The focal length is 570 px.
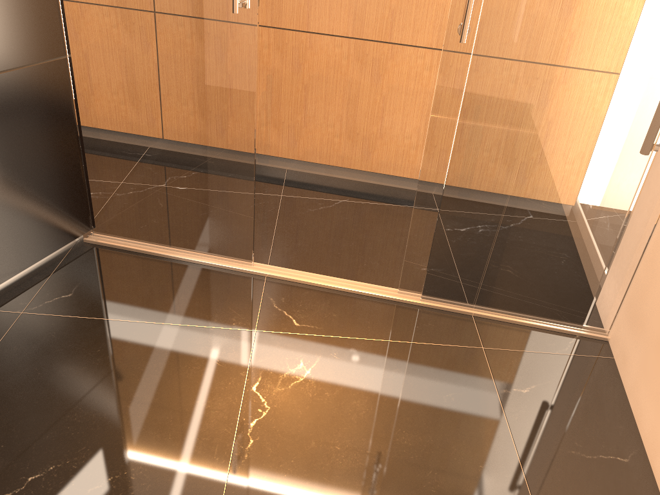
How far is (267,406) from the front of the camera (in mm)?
2120

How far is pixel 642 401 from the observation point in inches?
86.3

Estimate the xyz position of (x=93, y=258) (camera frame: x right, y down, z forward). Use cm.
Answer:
(-118, 5, 284)

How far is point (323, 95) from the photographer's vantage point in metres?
3.61

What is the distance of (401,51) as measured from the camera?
11.1 feet

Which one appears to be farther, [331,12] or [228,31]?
[331,12]

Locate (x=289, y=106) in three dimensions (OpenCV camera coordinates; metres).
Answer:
(-0.26, -0.91, 3.69)

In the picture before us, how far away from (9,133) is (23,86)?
0.67 feet

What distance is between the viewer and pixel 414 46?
132 inches

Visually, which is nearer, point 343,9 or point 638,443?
point 638,443

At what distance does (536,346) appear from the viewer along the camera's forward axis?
8.39 feet

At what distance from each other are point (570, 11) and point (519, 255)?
1.00 m

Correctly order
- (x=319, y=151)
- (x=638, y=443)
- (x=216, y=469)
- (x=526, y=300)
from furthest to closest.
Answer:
(x=319, y=151) → (x=526, y=300) → (x=638, y=443) → (x=216, y=469)

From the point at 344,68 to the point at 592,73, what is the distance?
1716mm

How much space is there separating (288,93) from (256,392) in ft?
6.98

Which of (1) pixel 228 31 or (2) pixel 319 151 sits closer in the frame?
(1) pixel 228 31

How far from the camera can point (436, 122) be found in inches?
91.8

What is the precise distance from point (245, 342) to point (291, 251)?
0.76 metres

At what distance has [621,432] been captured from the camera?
216 centimetres

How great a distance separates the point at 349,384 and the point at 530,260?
0.98 metres

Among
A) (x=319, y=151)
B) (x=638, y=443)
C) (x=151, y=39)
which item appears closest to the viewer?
(x=638, y=443)

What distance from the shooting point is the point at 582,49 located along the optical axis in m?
2.07

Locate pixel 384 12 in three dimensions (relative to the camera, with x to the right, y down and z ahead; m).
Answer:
(0.31, -1.36, 3.30)
